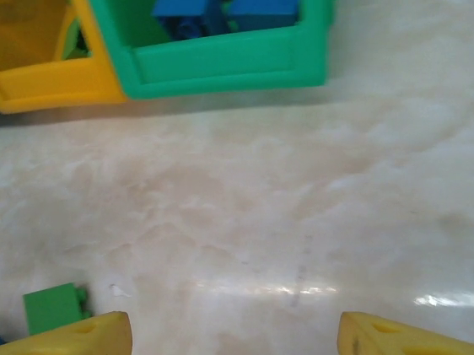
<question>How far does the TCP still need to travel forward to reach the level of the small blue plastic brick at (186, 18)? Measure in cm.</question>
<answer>14.0 cm</answer>
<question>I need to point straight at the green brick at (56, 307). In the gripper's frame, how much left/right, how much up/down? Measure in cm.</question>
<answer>10.9 cm to the left; 7.3 cm down</answer>
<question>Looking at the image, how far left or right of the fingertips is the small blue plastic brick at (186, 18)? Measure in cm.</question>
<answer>2.5 cm to the left</answer>
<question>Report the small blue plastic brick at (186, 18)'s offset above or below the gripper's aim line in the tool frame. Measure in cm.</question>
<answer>8.5 cm up</answer>
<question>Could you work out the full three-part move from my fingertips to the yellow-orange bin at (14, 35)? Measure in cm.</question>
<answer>16.6 cm to the left; 7.9 cm up; 21.2 cm forward</answer>
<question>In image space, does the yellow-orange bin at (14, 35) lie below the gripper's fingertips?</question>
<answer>no</answer>
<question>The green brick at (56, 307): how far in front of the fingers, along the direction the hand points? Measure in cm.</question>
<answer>8.7 cm</answer>
